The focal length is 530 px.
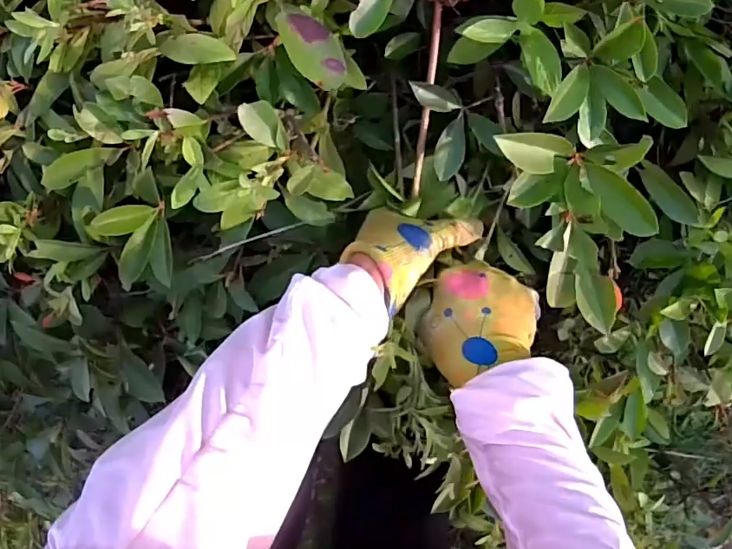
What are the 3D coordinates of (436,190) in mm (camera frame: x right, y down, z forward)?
(59, -72, 446)

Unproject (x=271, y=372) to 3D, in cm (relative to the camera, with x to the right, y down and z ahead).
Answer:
(-5.2, 5.3, 28.5)

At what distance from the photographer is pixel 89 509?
206 mm

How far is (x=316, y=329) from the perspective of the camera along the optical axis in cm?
32.3

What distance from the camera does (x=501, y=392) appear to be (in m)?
0.34

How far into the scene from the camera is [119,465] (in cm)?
22.5

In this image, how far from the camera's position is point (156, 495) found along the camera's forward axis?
21.6cm

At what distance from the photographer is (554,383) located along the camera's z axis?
1.125ft

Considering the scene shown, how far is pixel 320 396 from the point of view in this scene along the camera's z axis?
0.32 metres

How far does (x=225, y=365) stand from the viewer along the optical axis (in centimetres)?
29.0

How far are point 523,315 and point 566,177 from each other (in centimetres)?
12.4

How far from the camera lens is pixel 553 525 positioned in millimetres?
291

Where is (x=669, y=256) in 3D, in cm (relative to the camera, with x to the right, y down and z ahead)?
(25.6, -2.0, 39.7)
